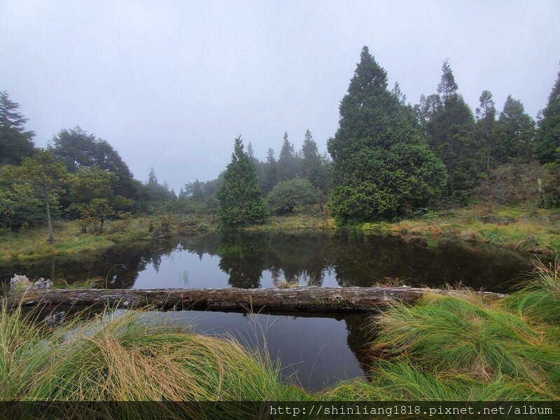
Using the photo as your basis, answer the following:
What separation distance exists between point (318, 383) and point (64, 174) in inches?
657

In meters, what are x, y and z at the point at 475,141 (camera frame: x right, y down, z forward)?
(17.62, -6.15, 21.77)

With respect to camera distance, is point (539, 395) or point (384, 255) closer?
point (539, 395)

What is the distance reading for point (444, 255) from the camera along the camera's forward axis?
8320 millimetres

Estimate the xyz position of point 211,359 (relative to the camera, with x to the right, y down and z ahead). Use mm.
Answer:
(-534, 1158, 1872)

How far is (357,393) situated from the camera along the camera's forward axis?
1.83 metres

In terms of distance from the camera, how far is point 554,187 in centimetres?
1349

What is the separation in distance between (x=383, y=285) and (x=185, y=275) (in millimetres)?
5501

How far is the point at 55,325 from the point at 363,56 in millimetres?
26498

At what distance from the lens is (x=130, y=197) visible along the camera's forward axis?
29922 mm

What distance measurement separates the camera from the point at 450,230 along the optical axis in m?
13.2

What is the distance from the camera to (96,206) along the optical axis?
54.6 feet

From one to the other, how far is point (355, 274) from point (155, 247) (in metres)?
11.9

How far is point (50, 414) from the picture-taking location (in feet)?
4.51

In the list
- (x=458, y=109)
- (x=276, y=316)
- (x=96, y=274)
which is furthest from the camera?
(x=458, y=109)

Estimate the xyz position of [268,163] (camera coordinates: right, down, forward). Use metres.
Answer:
(-2.17, -8.74, 45.38)

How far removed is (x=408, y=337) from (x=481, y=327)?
699mm

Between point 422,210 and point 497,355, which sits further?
point 422,210

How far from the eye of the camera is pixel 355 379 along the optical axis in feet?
7.00

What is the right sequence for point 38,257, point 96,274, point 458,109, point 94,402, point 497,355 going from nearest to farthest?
point 94,402 < point 497,355 < point 96,274 < point 38,257 < point 458,109

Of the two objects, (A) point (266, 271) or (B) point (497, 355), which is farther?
(A) point (266, 271)

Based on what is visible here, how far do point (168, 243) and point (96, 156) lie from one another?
997 inches

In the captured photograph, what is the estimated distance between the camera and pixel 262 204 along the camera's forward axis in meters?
26.1
